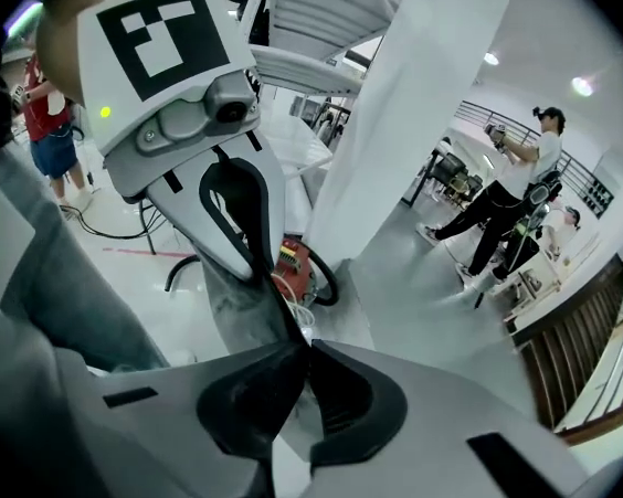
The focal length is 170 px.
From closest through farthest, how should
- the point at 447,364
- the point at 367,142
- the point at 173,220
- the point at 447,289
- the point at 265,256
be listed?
the point at 173,220, the point at 265,256, the point at 367,142, the point at 447,364, the point at 447,289

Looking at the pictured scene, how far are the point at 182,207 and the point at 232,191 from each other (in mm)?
51

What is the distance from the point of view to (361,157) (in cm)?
47.8

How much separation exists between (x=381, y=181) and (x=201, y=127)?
590mm

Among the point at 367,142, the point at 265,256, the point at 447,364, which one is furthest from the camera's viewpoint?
the point at 447,364

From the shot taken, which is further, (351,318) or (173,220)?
(351,318)

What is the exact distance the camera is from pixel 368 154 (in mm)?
467

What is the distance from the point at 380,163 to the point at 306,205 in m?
0.848

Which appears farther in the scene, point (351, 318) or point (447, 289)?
point (447, 289)

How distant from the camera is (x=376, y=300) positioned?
740 millimetres

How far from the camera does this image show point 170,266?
767 millimetres

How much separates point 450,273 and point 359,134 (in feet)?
4.411

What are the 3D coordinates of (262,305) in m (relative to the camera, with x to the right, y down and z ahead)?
(-0.038, 0.044, 0.123)

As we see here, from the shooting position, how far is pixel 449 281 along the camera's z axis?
1.068 metres

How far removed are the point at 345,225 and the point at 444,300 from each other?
2.900ft

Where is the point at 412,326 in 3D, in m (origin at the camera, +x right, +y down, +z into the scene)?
(0.496, 0.377, 0.697)

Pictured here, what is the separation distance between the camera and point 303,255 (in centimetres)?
61.7

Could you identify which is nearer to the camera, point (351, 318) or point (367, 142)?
point (367, 142)

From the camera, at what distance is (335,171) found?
0.638 metres

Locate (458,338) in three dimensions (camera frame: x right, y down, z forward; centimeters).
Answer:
(88.1, 52.8, 72.2)

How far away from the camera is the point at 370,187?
0.561 m

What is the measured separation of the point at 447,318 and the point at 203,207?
123.0 centimetres

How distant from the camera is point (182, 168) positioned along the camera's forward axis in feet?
0.274
